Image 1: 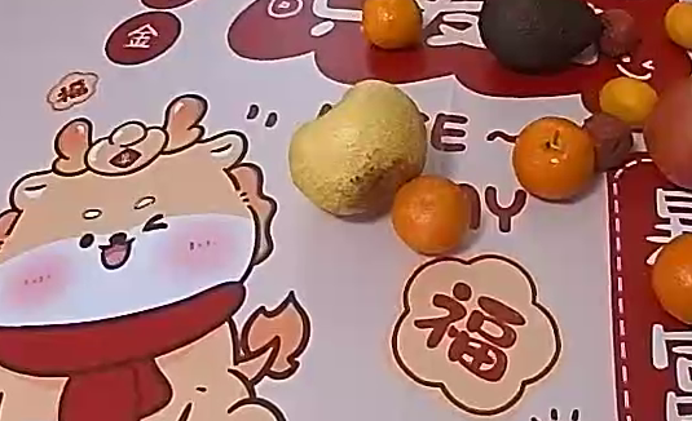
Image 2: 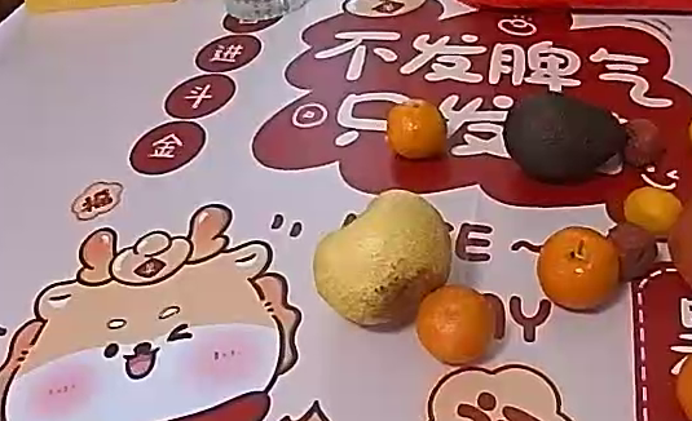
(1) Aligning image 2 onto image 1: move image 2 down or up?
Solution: up
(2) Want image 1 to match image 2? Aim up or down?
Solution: up
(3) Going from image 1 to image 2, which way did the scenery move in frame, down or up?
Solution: down
